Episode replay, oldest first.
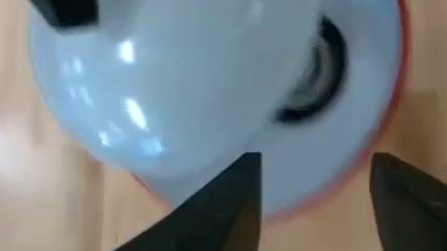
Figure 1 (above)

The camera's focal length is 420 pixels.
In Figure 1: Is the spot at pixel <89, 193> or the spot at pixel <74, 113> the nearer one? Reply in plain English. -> Between the spot at pixel <89, 193> and the spot at pixel <74, 113>, the lens is nearest to the spot at pixel <74, 113>.
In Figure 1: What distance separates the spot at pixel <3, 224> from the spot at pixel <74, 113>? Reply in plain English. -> The spot at pixel <74, 113> lies at a distance from the spot at pixel <3, 224> of about 24.7 centimetres.
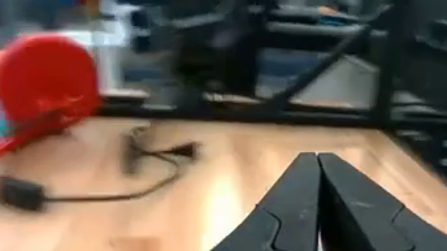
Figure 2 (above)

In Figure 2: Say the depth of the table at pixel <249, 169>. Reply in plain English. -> The table at pixel <249, 169> appears at a camera distance of 58.7 centimetres.
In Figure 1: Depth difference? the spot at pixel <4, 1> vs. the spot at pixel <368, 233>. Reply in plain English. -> Along the optical axis, the spot at pixel <4, 1> is offset behind the spot at pixel <368, 233> by 10.8 centimetres.
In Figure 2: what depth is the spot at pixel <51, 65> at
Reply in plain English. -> The camera sees the spot at pixel <51, 65> at a depth of 62.1 centimetres.
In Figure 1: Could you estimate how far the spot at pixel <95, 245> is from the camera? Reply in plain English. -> From the lens, the spot at pixel <95, 245> is about 30.0 centimetres away.
